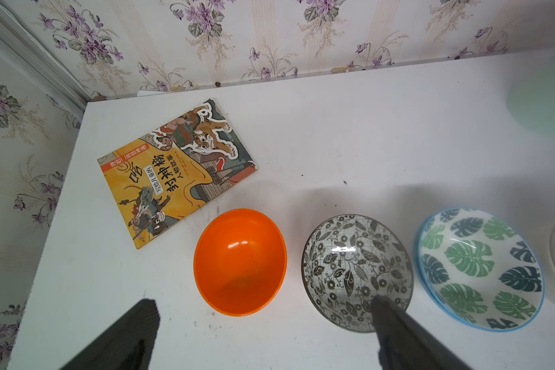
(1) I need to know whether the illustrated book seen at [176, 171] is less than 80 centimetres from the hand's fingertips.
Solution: yes
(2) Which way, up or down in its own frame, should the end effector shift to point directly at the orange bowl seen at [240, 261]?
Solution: down
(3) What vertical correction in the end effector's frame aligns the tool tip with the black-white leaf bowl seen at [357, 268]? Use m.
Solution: 0.139 metres down
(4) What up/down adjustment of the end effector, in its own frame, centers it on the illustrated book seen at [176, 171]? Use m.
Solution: 0.074 metres down
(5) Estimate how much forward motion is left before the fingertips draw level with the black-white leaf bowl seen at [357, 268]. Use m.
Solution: 0.150 metres
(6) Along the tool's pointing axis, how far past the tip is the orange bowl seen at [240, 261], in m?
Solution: 0.166 metres
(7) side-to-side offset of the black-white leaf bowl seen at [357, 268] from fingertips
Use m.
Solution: 0.122 metres to the right
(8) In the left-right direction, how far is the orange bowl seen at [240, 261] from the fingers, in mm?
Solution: 33 millimetres to the left
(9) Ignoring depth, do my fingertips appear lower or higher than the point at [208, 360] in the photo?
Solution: higher
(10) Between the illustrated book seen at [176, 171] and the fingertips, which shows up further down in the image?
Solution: the fingertips
